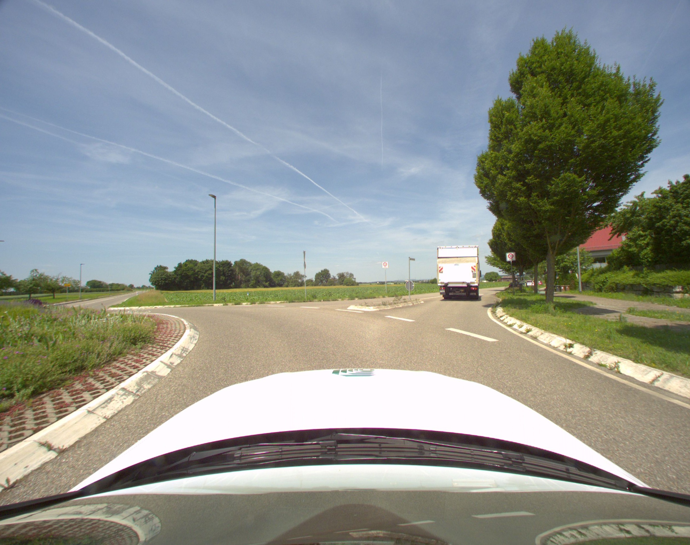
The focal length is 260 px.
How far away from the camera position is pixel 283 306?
634 inches

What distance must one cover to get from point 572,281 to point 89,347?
151 feet

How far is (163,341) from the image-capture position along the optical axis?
18.3 feet

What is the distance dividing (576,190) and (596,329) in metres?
4.74

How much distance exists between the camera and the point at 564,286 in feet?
115

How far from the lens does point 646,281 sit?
14.7 meters

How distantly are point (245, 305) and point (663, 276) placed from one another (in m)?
24.1

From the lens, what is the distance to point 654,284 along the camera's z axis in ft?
46.6

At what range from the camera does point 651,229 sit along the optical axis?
15436 mm

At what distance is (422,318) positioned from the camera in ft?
30.5

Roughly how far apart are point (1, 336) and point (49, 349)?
1.94 ft

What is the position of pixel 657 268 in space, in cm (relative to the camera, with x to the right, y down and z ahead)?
(1934, -13, 1620)

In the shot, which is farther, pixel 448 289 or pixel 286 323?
pixel 448 289

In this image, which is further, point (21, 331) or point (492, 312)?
point (492, 312)

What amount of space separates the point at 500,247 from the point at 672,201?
10.9 meters

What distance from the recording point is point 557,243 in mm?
8628

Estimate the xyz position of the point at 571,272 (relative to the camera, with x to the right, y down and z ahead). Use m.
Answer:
(30.95, 0.24, 36.00)

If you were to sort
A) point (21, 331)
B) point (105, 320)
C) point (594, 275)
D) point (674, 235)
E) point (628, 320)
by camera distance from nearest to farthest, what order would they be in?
1. point (21, 331)
2. point (105, 320)
3. point (628, 320)
4. point (674, 235)
5. point (594, 275)

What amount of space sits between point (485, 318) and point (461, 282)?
7876 millimetres

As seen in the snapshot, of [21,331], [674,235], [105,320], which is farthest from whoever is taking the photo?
[674,235]

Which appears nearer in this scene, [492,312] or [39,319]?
[39,319]

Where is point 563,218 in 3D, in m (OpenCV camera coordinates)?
(7.52, -1.84, 9.10)

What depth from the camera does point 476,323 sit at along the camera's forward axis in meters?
8.05
